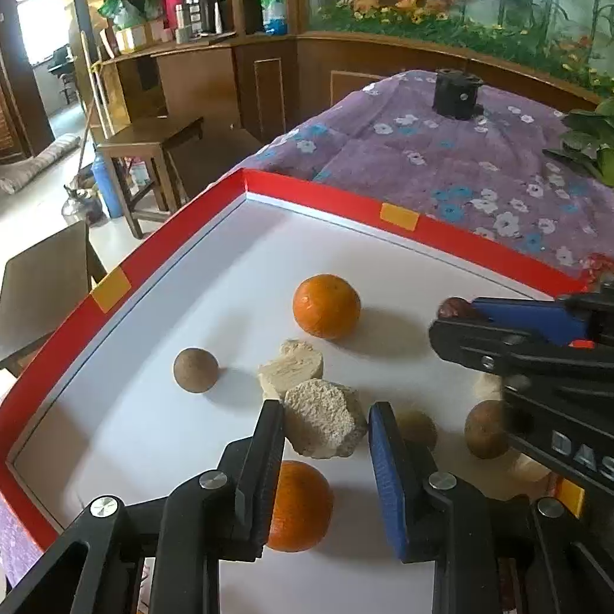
the brown ball at (195, 369) span across = 2 cm
the pale crumbly chunk at (324, 418)–the brown ball at (195, 369) distance = 7 cm
